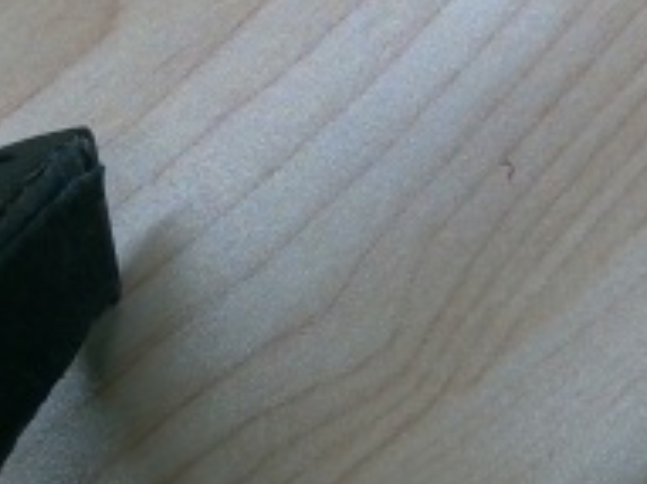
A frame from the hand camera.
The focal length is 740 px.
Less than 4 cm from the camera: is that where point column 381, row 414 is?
no
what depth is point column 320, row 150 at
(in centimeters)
10.3
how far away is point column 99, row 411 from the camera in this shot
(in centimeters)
9.6
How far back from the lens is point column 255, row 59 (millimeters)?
108
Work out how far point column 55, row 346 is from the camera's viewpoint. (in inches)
3.1
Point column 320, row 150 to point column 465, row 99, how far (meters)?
0.022
